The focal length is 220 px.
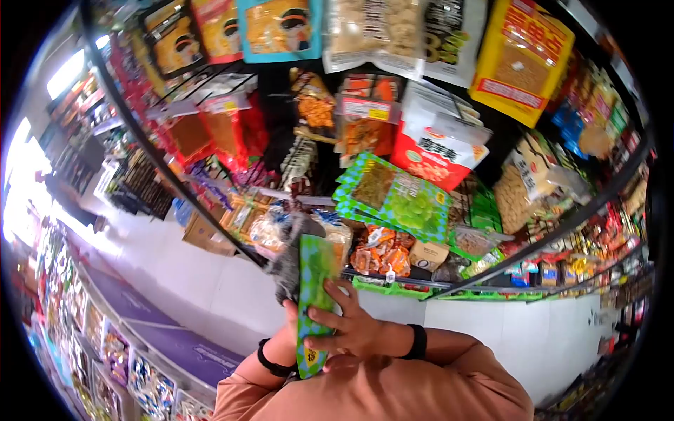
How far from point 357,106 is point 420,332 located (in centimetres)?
39.2

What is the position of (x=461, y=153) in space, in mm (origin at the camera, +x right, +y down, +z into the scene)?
(253, -118, 364)

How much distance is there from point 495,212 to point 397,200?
0.46m

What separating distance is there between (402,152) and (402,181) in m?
0.07

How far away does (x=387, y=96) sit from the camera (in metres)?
0.42

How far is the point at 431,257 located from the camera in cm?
90.0

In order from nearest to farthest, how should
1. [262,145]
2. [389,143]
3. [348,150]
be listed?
[348,150]
[389,143]
[262,145]

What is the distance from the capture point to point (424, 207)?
1.479 feet

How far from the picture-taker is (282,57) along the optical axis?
299mm

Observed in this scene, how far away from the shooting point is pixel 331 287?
26.0cm

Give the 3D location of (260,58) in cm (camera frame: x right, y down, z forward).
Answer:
(-13.2, -27.9, 30.2)

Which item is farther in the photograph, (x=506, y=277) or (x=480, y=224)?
(x=506, y=277)

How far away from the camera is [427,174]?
48.6 cm

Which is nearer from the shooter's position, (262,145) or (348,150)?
(348,150)

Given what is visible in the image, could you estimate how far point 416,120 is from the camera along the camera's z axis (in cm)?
37.2

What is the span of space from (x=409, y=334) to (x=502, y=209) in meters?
0.44

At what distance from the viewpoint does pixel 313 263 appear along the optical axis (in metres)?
0.24

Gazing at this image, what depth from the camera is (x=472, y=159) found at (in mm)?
352

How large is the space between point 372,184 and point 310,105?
0.853 ft

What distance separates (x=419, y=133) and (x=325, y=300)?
0.35 m

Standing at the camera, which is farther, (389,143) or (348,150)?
(389,143)

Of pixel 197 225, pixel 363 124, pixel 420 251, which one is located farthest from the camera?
pixel 197 225

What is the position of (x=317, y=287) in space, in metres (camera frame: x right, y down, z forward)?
(-0.019, 0.089, 0.245)
